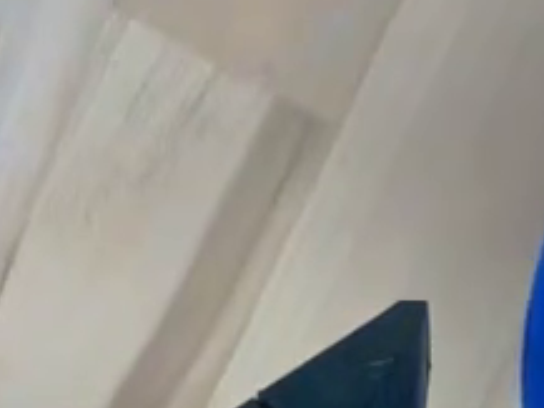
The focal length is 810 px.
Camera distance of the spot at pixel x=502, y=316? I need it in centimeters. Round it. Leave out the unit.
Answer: 15
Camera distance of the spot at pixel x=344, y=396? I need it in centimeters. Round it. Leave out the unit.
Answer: 8
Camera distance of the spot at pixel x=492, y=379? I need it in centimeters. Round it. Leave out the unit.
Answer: 15
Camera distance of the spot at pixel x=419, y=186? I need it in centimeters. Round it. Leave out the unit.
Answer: 15
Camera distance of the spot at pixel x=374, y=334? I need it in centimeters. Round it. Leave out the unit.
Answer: 9
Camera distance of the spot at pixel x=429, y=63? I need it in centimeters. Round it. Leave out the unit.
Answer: 14
